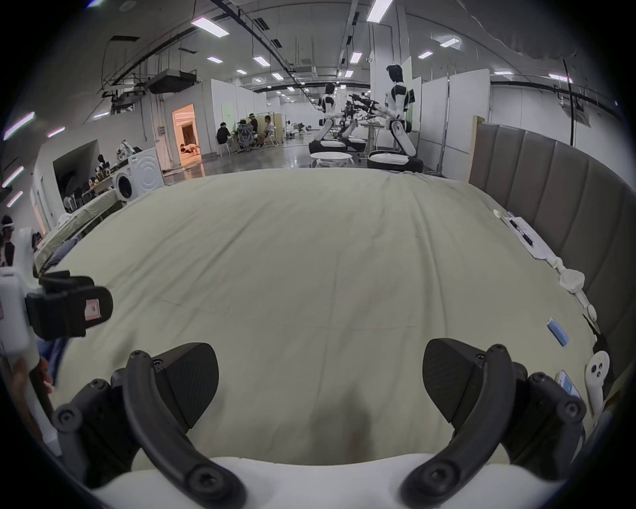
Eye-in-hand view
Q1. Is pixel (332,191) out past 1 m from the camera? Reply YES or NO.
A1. NO

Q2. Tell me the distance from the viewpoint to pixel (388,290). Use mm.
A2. I'd estimate 231 mm.

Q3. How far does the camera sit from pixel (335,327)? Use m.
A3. 0.192 m.

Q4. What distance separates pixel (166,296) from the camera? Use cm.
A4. Close to 21.9 cm.

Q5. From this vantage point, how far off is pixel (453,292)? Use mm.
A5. I'd estimate 219 mm.

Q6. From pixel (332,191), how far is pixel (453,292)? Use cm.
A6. That's roughly 41.9 cm.

